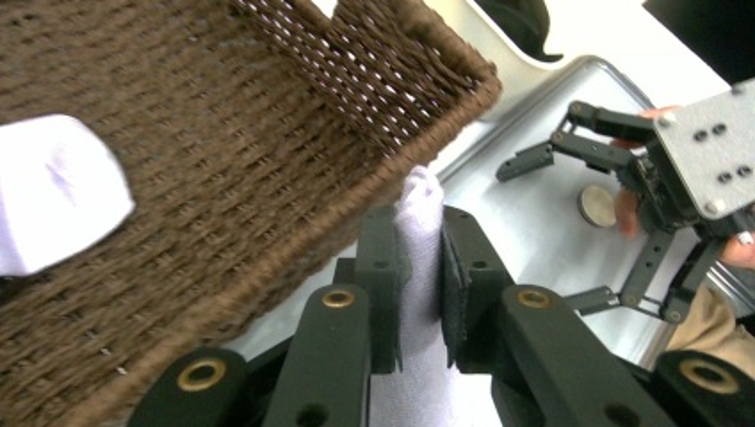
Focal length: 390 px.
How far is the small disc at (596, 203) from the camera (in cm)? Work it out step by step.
Physical span ≈ 3.3 cm
Edge pixels: (596, 185), (596, 225)
Span in the image = 225 − 185 = 40 px
Depth = focal length × physical span / span in the image = 390 × 3.3 / 40 = 32.2 cm
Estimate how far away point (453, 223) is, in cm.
10.0
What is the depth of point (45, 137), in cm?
20.3
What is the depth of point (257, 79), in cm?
26.0
